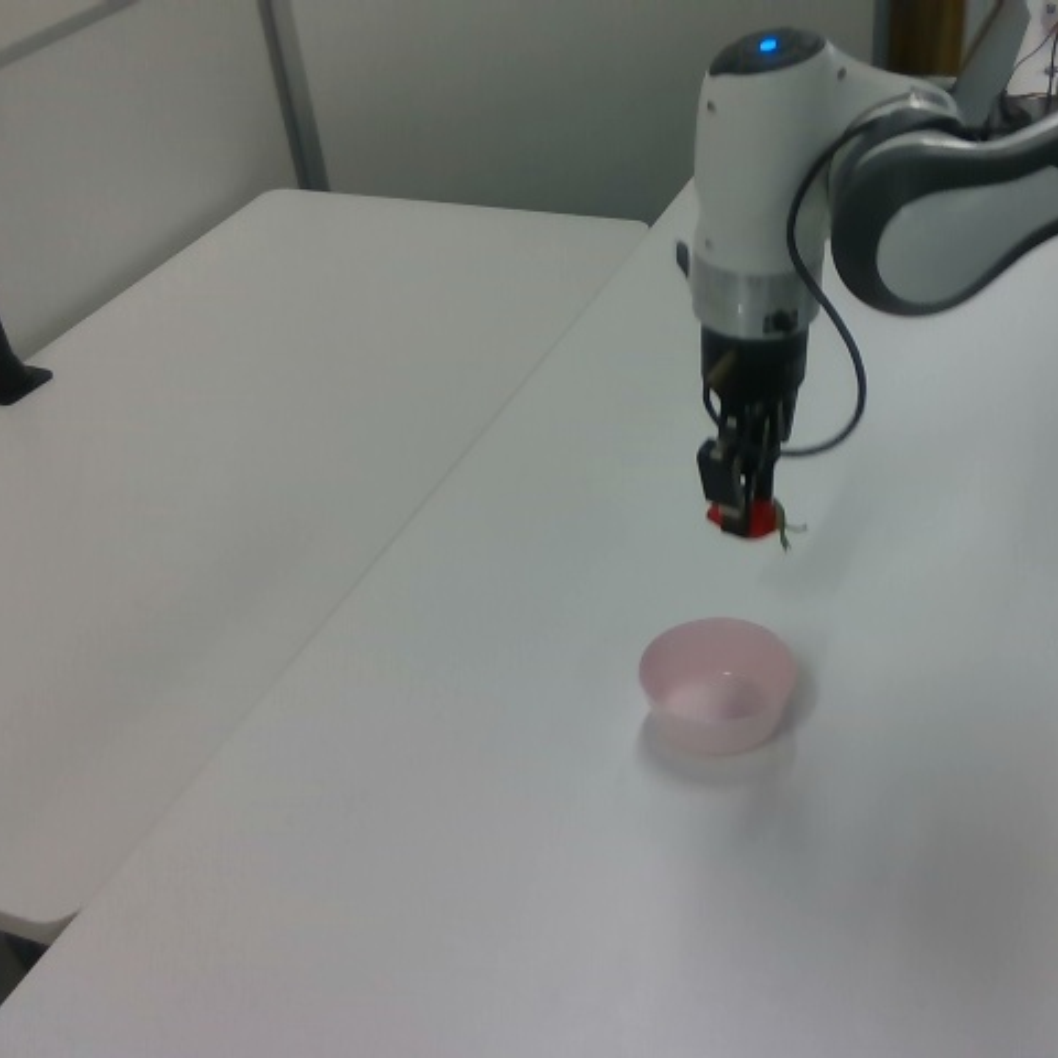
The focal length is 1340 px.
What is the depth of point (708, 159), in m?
0.825
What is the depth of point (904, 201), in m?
0.741
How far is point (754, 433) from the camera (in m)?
0.953
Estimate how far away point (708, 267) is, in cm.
86.9
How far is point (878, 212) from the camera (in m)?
0.749
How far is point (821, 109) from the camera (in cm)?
80.3
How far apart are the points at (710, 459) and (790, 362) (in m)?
0.085
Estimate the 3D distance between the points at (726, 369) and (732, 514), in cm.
12.5
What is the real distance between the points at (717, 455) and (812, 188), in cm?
19.3
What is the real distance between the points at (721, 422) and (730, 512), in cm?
8.3
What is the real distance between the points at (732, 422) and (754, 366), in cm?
4.9
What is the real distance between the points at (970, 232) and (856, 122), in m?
0.123
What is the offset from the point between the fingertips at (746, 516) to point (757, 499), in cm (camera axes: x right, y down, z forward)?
1.0, -1.4, 1.3
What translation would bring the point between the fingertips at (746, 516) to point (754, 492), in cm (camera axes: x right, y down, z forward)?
0.8, -1.9, 1.0
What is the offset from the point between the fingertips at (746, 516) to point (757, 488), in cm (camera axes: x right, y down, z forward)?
0.9, -2.2, 0.6
